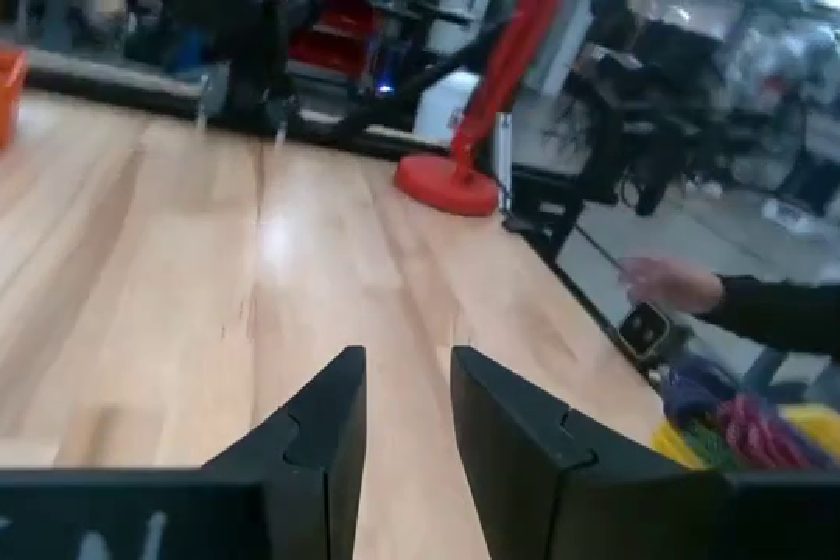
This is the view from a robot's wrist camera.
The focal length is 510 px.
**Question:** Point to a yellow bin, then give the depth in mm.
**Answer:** (744,431), 230 mm

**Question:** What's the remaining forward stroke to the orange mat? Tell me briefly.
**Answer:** I can't find the orange mat in this picture.

